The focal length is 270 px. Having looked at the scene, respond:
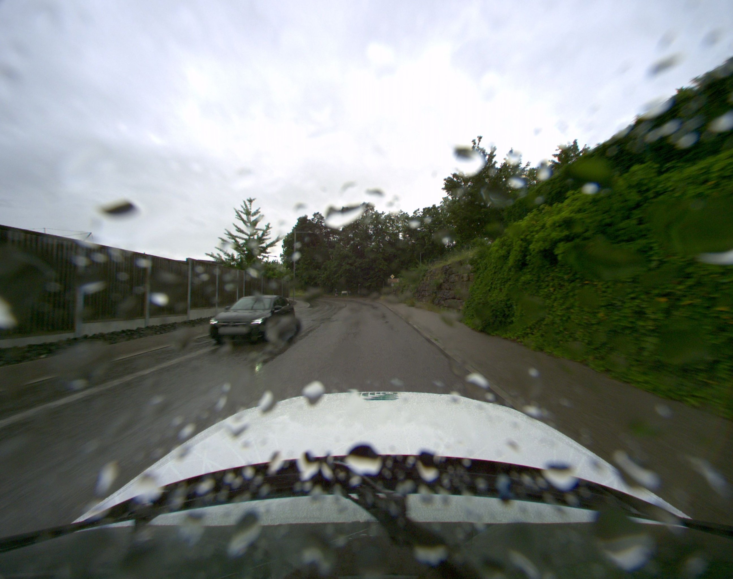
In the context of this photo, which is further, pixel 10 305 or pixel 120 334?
pixel 120 334

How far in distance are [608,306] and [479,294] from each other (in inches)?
230

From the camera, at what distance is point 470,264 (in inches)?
501

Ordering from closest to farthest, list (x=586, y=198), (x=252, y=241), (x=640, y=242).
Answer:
(x=640, y=242) → (x=586, y=198) → (x=252, y=241)

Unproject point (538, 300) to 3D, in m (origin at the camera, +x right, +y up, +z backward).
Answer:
(4.26, -0.33, -7.02)

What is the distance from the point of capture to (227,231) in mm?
23323

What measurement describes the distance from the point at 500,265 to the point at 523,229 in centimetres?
212

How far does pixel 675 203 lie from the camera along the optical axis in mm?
4286

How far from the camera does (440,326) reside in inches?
406

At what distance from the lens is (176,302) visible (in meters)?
12.5

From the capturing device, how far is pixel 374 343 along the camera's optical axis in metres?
8.03

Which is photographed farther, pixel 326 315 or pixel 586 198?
pixel 326 315

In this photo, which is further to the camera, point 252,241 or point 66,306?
point 252,241

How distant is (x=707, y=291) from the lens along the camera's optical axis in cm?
350

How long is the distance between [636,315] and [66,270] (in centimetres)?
1364

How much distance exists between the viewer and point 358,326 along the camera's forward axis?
11845 mm

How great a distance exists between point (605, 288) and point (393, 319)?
9.86m

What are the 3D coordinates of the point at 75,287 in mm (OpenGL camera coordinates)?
(-8883, 27, -8242)

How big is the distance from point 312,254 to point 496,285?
65.4m

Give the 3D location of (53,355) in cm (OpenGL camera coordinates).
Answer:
(-744, -155, -641)

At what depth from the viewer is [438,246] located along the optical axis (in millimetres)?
48210

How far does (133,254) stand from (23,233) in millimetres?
3164

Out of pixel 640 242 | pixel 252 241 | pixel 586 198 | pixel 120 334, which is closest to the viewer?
pixel 640 242
